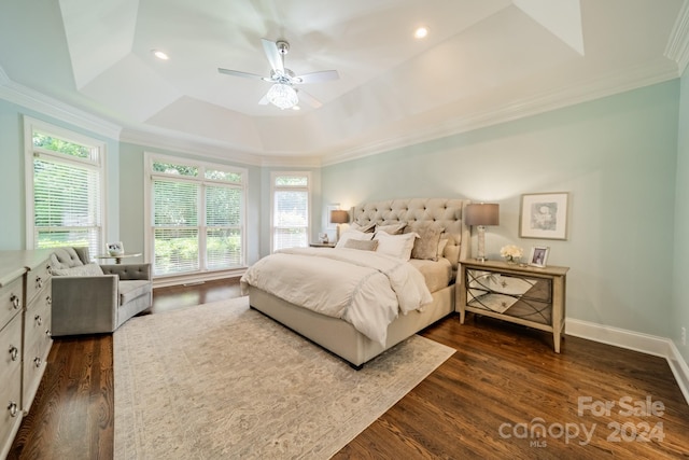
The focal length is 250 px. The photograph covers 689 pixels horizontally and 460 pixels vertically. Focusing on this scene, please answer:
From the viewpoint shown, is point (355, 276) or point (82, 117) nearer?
point (355, 276)

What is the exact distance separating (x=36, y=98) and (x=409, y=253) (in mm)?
5051

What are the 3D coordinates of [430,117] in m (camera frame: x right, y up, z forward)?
(1.25, 1.64, 3.73)

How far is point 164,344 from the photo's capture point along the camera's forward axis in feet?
8.42

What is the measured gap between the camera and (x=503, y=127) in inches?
133

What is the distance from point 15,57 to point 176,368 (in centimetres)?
341

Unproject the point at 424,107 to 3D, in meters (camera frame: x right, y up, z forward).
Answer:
(1.08, 1.65, 3.43)

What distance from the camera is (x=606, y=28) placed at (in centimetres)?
210

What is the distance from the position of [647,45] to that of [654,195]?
4.33 feet

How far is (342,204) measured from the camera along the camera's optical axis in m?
5.66

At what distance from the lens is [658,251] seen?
241 centimetres

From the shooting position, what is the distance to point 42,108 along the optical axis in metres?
3.24

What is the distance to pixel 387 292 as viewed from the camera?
2.27 m

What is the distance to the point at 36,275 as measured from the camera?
6.06 feet

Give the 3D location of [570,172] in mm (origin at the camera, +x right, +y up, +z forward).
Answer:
(2529, 640, 2857)

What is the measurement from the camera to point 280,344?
8.46ft

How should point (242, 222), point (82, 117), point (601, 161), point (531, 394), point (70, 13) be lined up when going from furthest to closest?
point (242, 222)
point (82, 117)
point (601, 161)
point (70, 13)
point (531, 394)

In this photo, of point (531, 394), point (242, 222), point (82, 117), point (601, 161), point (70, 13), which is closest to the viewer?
point (531, 394)

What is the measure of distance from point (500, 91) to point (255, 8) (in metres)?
2.72

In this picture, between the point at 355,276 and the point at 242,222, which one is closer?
the point at 355,276

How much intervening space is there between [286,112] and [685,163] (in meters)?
4.90

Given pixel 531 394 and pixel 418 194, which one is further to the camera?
pixel 418 194

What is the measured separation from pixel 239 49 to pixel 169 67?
3.82 feet
